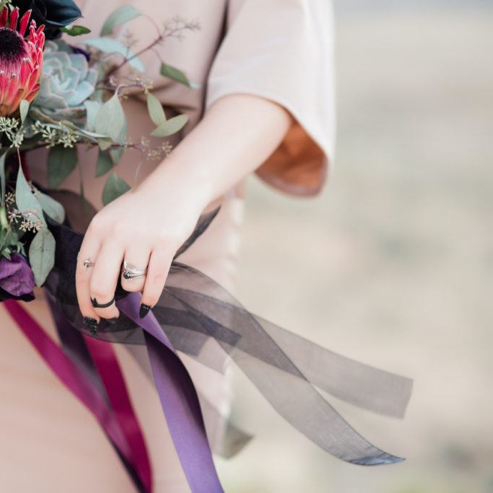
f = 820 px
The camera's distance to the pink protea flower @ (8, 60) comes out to 78.2 cm.
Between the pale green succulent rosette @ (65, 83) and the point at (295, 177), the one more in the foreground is the pale green succulent rosette @ (65, 83).
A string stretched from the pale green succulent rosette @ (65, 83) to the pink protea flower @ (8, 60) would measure 13.4 cm.
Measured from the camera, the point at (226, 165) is 93.0 cm away.
